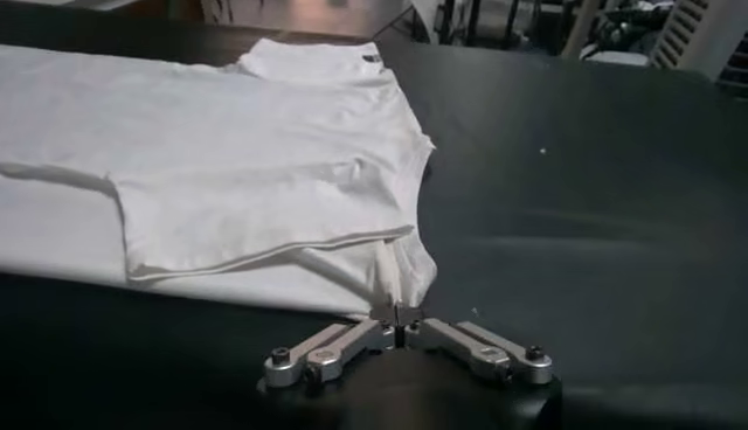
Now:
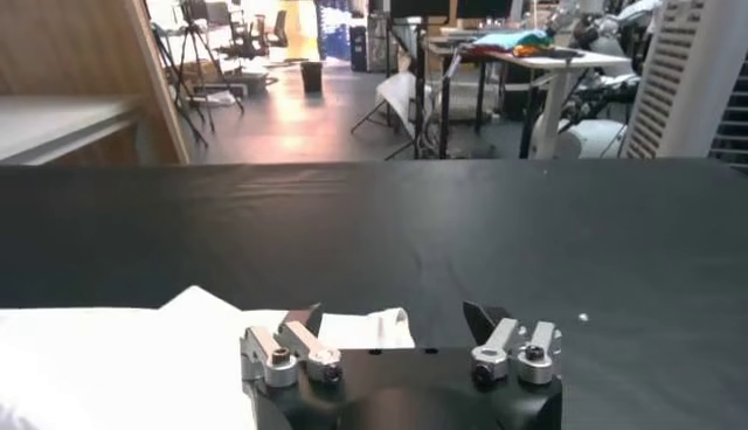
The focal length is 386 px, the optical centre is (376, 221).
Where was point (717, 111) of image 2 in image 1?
[733, 42]
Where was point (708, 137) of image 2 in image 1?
[719, 67]
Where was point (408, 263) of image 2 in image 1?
[421, 109]
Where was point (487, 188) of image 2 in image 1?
[495, 71]
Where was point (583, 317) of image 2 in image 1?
[544, 153]
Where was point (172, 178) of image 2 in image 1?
[223, 33]
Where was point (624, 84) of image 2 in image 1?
[657, 9]
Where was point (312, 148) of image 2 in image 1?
hidden
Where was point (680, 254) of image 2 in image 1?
[633, 128]
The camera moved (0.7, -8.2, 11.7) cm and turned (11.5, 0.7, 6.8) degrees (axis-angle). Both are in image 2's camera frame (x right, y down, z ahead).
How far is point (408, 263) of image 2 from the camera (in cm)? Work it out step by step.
Same point in image 1: (421, 109)
Lens distortion: small
Corrected for the turn = (421, 109) rotated by (-11.5, -0.7, -6.8) degrees = (406, 185)
Disparity in y = 185 − 263 = -78 px
Pixels from centre = 185 − 221 = -36 px
Depth = (focal length × move down − pixels from centre × move ahead) / disparity = (386 × (-8.2) − (-36) × 11.7) / (-78) = (-3165.2 − (-421.2)) / (-78) = -2744 / (-78) = 35.2 cm
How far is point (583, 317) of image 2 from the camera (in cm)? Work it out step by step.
Same point in image 1: (544, 153)
Lens distortion: small
Corrected for the turn = (544, 153) rotated by (-11.5, -0.7, -6.8) degrees = (531, 213)
Disparity in y = 213 − 317 = -104 px
Pixels from centre = 213 − 221 = -8 px
Depth = (focal length × move down − pixels from centre × move ahead) / disparity = (386 × (-8.2) − (-8) × 11.7) / (-104) = (-3165.2 − (-93.6)) / (-104) = -3071.6 / (-104) = 29.5 cm
